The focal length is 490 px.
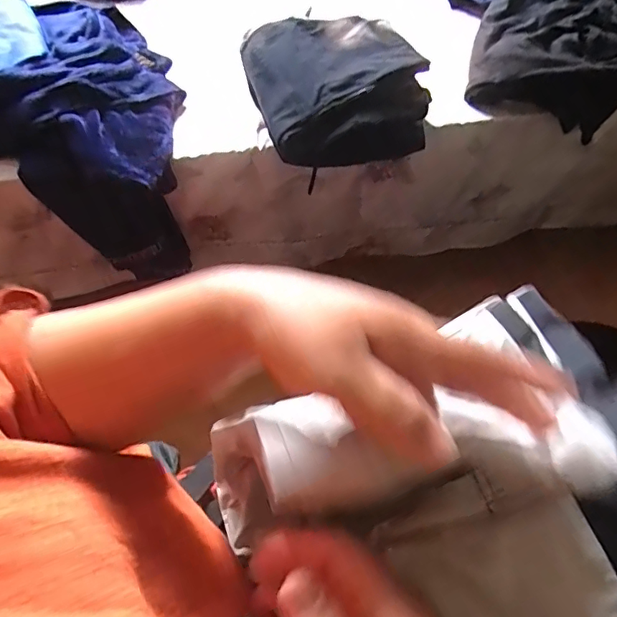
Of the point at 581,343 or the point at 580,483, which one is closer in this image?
the point at 580,483

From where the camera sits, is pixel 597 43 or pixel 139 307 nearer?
pixel 139 307

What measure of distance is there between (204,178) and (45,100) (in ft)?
0.717

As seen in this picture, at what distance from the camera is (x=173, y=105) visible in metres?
0.698

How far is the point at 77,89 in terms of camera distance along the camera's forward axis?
24.34 inches

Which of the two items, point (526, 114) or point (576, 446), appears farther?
point (526, 114)

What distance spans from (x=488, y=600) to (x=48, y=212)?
2.172 feet

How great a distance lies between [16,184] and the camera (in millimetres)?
617

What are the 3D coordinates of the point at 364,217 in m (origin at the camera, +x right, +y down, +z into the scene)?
(0.093, -0.153, 0.821)

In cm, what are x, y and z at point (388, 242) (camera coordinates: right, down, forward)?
(14.2, -11.9, 88.8)

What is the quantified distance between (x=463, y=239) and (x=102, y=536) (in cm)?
82.5

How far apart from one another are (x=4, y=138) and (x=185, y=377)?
0.534 metres

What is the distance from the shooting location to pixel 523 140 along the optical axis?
75.7 centimetres

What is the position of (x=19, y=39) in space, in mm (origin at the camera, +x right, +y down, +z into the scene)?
(-401, -374, 659)

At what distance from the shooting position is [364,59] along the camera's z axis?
2.217ft

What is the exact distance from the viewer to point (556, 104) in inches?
29.09

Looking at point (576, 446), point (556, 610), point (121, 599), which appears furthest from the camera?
point (556, 610)

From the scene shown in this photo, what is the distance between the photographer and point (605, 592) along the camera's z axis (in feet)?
1.185

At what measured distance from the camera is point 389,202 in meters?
0.808

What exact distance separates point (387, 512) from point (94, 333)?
0.809ft

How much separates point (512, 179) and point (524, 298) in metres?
0.536

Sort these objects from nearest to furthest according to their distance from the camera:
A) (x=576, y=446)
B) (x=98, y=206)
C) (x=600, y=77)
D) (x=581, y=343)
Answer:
(x=576, y=446) → (x=581, y=343) → (x=98, y=206) → (x=600, y=77)

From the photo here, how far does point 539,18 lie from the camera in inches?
30.75
